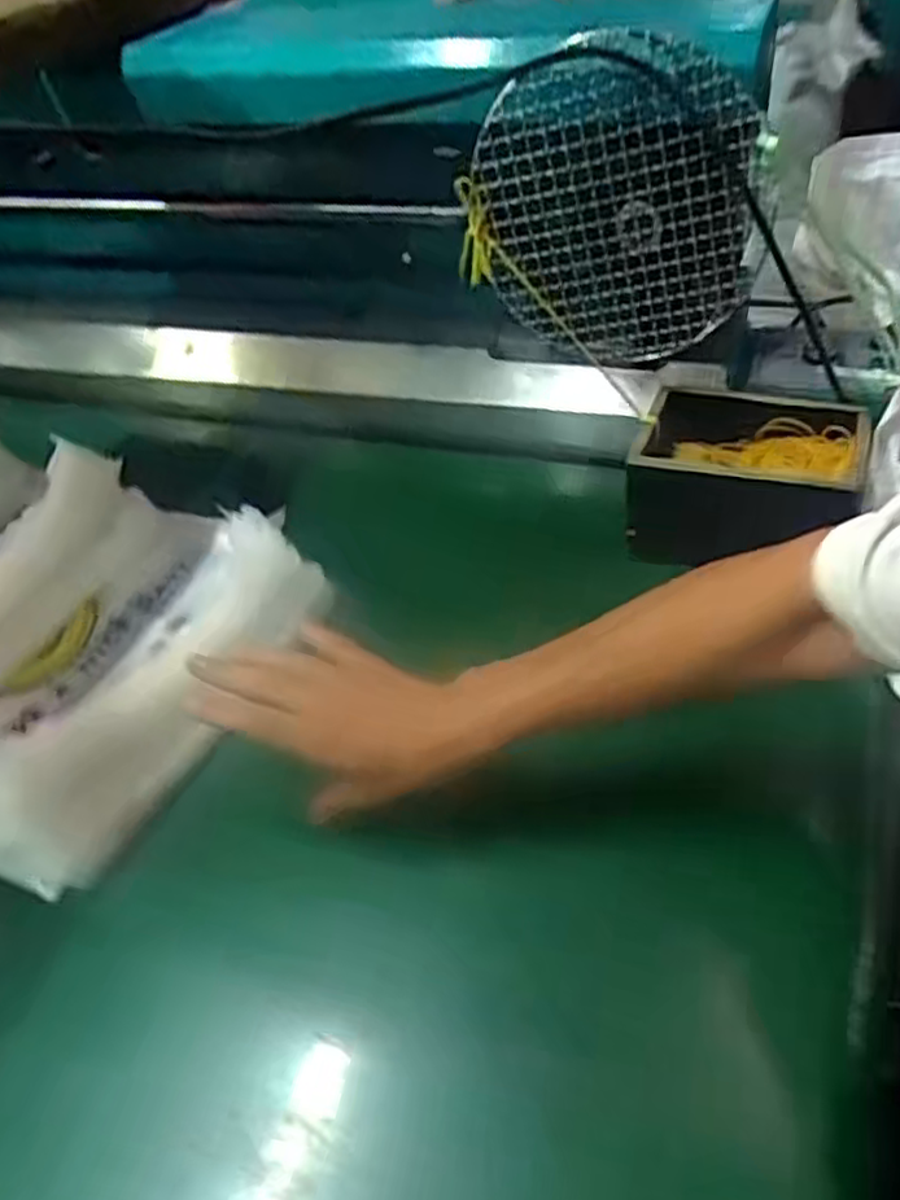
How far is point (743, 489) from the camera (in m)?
0.638
